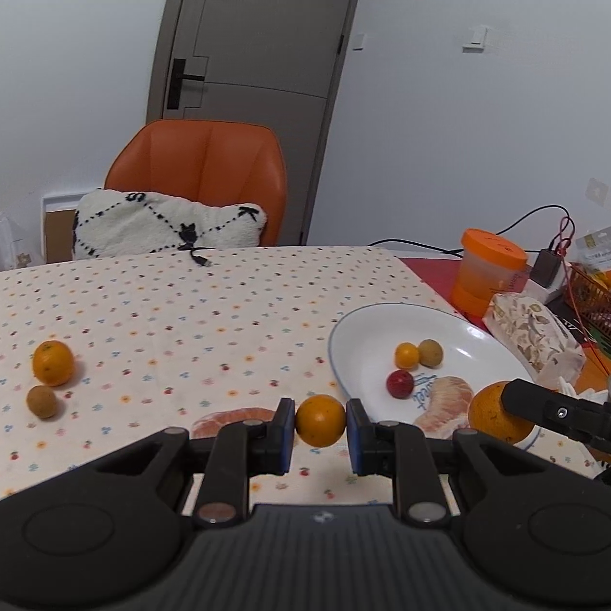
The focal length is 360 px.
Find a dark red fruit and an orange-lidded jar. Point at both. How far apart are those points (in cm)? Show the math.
Dark red fruit: pixel (399, 384), depth: about 28.5 cm
Orange-lidded jar: pixel (493, 262), depth: about 41.6 cm
Gap in the image plane: about 19.9 cm
Depth gap = 41.6 - 28.5 = 13.1 cm
Straight-line distance = sqrt(gap in the image plane^2 + depth gap^2) = sqrt(19.9^2 + 13.1^2) = 23.8 cm
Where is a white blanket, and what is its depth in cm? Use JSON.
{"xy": [112, 223], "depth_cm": 65.2}
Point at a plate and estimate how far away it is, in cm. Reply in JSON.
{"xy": [364, 340], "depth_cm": 32.6}
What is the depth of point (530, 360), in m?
0.350
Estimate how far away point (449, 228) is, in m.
1.034
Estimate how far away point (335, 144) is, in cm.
151.5
